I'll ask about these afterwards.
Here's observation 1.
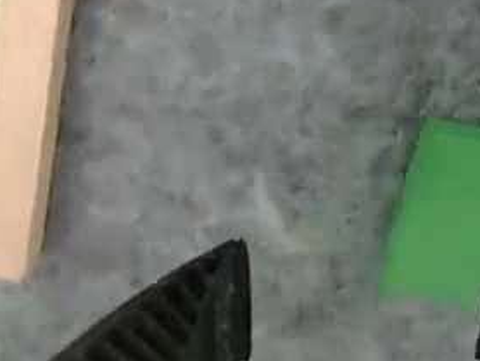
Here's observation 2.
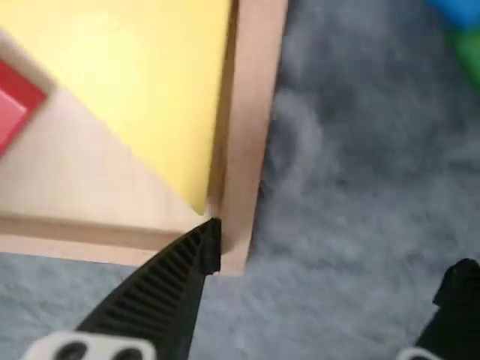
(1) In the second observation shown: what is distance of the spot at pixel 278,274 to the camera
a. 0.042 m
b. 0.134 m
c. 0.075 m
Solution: b. 0.134 m
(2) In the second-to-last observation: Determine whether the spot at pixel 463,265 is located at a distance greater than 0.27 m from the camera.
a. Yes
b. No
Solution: b. No
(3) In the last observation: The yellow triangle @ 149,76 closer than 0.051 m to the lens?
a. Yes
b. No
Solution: b. No
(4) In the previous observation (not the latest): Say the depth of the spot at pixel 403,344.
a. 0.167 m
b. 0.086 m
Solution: a. 0.167 m
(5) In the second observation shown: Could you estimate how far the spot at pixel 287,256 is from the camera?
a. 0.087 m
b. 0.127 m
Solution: b. 0.127 m
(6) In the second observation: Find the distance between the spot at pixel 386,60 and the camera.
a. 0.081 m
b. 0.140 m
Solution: a. 0.081 m
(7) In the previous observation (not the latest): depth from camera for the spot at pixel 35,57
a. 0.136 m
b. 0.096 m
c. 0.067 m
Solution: a. 0.136 m
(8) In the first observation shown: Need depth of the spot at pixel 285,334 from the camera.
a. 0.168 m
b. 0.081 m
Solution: a. 0.168 m
